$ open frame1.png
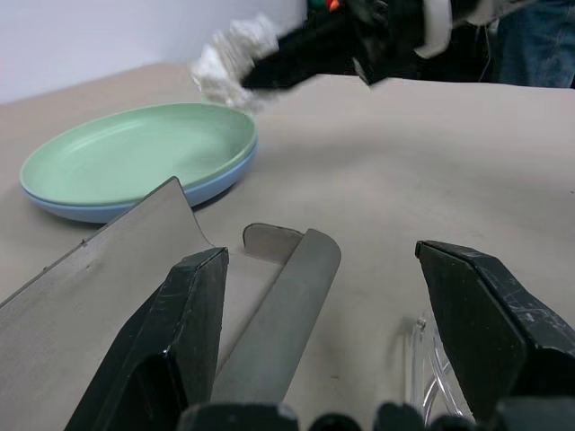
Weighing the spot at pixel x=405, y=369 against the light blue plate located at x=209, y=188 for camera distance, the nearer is the spot at pixel x=405, y=369.
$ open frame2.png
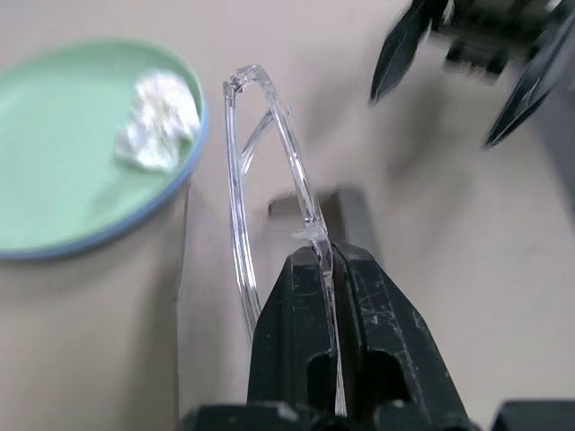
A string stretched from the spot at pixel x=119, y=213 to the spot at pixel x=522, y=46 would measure 247 millimeters.
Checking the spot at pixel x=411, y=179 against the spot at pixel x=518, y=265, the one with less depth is the spot at pixel x=518, y=265.
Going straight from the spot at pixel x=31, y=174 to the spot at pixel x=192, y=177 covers 113 millimeters.
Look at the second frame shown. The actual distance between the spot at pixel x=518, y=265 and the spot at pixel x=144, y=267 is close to 217 millimeters.
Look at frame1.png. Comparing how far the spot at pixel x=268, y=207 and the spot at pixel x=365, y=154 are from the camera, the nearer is the spot at pixel x=268, y=207.
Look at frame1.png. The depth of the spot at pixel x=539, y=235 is 217 millimeters.
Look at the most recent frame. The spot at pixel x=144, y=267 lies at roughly 208 millimeters from the camera.
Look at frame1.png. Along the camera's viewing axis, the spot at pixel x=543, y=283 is 185 millimeters out.
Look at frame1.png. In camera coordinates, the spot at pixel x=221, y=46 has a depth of 215 millimeters.
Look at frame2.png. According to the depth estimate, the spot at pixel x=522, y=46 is 188 millimeters from the camera.
